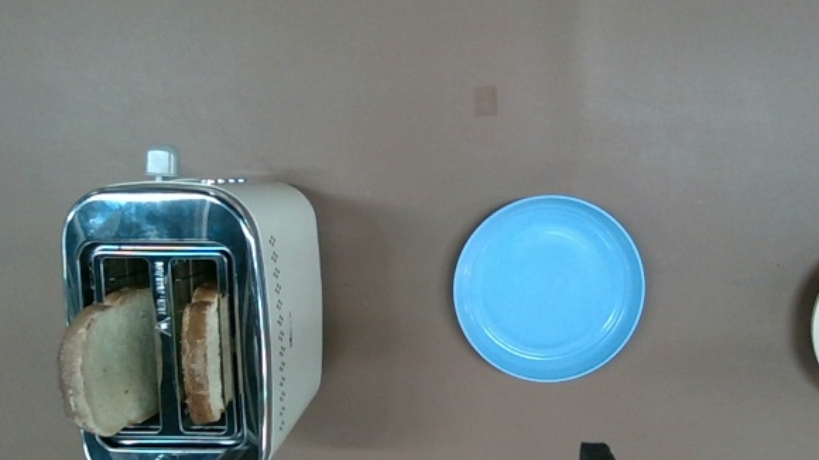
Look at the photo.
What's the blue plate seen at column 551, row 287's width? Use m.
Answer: 0.198m
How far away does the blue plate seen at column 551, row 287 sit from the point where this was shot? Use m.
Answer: 0.585m
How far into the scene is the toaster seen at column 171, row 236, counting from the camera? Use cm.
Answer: 40.3cm
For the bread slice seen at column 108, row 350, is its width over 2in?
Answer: yep
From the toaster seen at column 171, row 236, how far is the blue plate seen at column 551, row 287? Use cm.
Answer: 36.5cm
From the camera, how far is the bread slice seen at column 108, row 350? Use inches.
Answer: 15.6in
